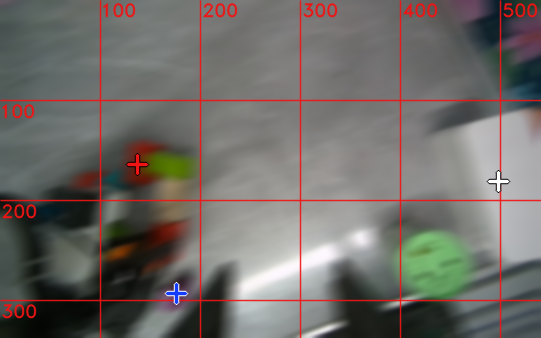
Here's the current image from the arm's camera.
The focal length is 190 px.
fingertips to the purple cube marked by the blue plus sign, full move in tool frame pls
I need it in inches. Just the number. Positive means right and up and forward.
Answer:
-5.7, -7.4, 4.1
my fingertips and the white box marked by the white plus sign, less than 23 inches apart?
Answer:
Yes
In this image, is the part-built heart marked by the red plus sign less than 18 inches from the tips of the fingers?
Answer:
Yes
